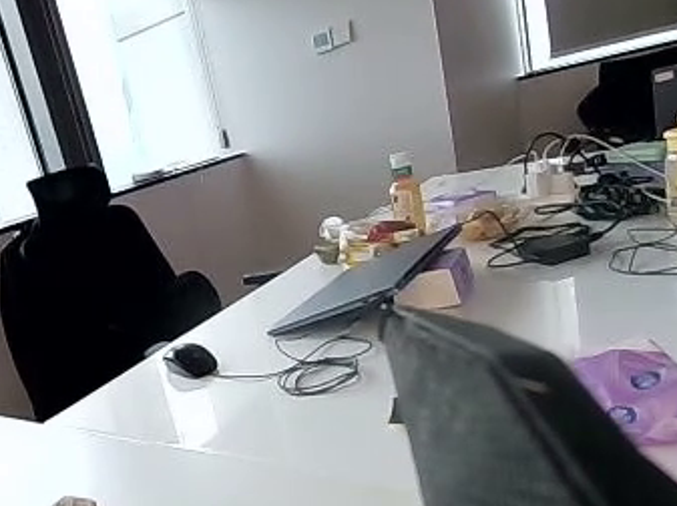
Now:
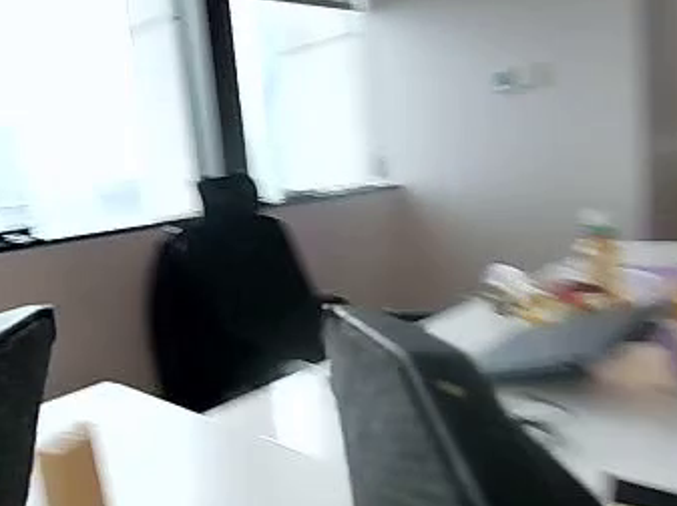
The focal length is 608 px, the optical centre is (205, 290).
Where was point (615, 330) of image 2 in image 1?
[414, 262]
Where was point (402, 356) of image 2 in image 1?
on the gripper
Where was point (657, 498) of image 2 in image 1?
hidden
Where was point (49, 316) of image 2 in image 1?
on the gripper
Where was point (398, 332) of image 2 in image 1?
on the gripper
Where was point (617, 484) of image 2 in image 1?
hidden
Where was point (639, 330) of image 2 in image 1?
[433, 258]
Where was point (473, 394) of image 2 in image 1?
on the gripper
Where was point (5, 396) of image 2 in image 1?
on the gripper
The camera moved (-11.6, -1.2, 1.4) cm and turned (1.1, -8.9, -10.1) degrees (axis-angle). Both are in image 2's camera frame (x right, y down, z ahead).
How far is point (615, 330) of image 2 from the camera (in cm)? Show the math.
In image 1: (414, 262)
Lens distortion: small
With the camera's turn undone = (414, 262) rotated by (-1.1, 8.9, 10.1) degrees = (527, 320)
Disparity in x = 527 − 615 = -88 px
Pixels from centre = 527 − 205 = 322 px
Depth = (focal length × move right − pixels from centre × move ahead) ÷ disparity = (608 × (-11.6) − 322 × 1.4) ÷ (-88) = (-7052.8 − 450.8) ÷ (-88) = -7503.6 ÷ (-88) = 85.3 cm
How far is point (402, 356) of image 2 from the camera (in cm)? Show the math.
In image 1: it moves with the camera, so can't triangulate
Depth ≈ 7.5 cm
